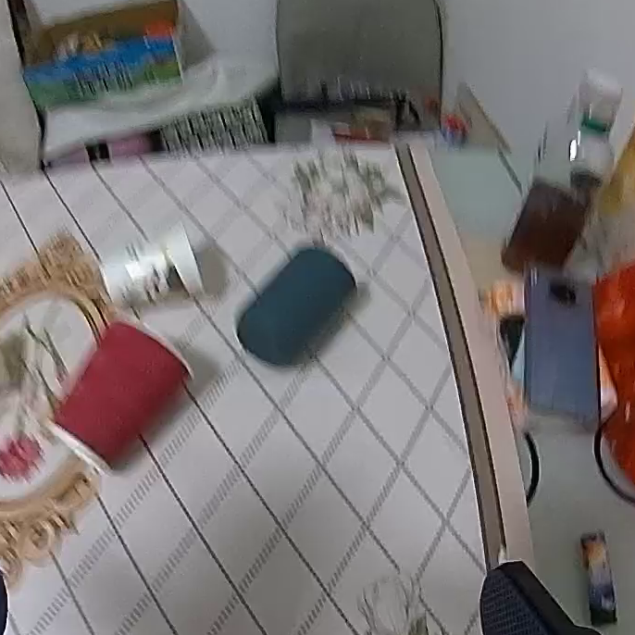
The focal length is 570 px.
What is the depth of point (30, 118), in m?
1.112
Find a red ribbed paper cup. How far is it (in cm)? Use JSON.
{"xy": [131, 377], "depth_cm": 42.5}
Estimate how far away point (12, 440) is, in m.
0.474
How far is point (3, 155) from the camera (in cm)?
116.5
